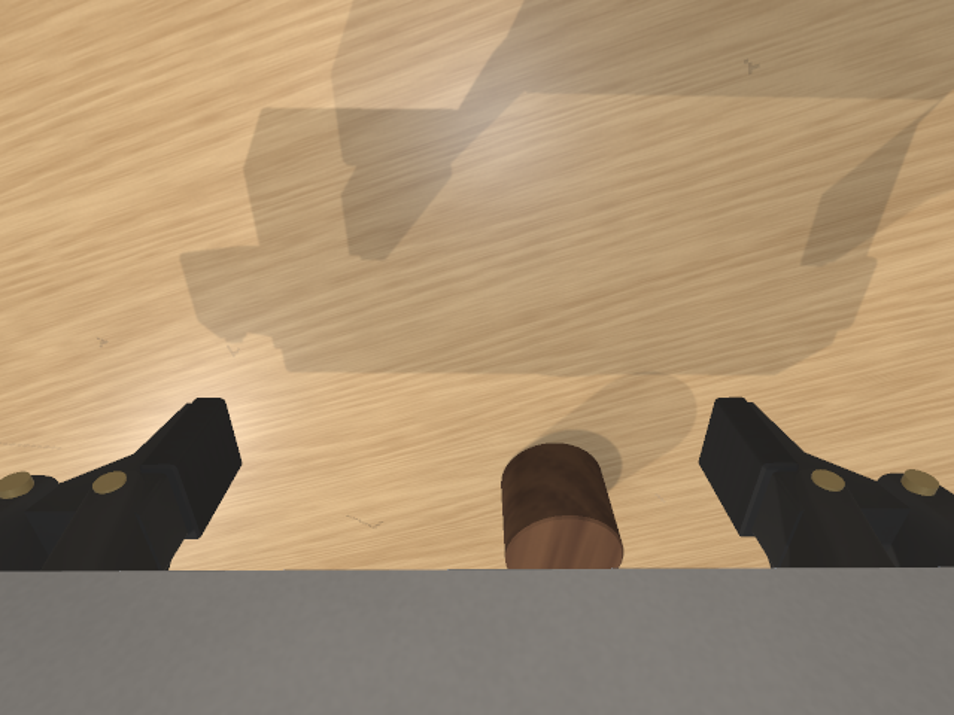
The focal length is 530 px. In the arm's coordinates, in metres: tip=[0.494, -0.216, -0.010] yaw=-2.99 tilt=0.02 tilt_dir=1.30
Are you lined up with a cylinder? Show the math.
Cylinder: at (558, 511)
Going straight down, the gripper lands at: (472, 347)
Offset right in the image ≈ 0.022 m
Offset up in the image ≈ -0.033 m
Image right, in the arm's axes = (cos(yaw), sin(yaw)) = (cos(-2.99), sin(-2.99)) = (-0.989, -0.151)
Image up, in the arm's axes = (-sin(yaw), cos(yaw)) = (0.151, -0.989)
Move = offset right × image right + offset up × image up = 0.022 × (-0.989, -0.151) + (-0.033) × (0.151, -0.989) = (-0.027, 0.029) m
New position = tip + move = (0.494, -0.216) + (-0.027, 0.029) = (0.467, -0.187) m
Length of the move = √((-0.027)² + 0.029²) = 0.040 m
Lined up (within 0.02 m)? 0.040 ≥ 0.02, so no
